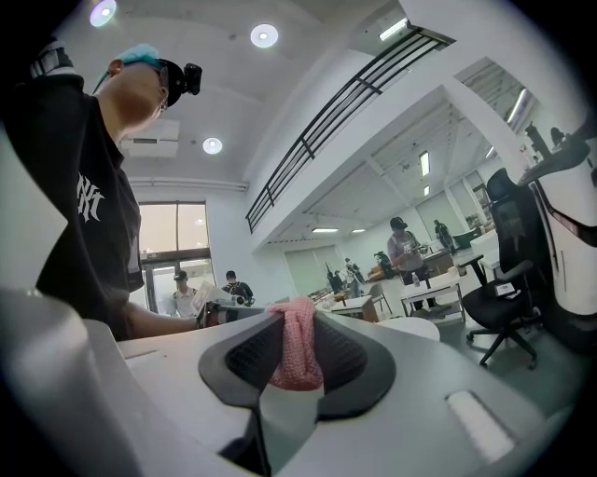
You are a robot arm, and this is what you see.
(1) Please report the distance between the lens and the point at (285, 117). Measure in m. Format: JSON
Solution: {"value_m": 3.06}
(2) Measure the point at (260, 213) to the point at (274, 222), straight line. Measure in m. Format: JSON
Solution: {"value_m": 1.14}
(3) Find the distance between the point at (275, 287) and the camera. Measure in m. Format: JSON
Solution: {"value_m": 4.62}
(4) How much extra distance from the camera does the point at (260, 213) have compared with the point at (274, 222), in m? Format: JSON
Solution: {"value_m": 0.89}
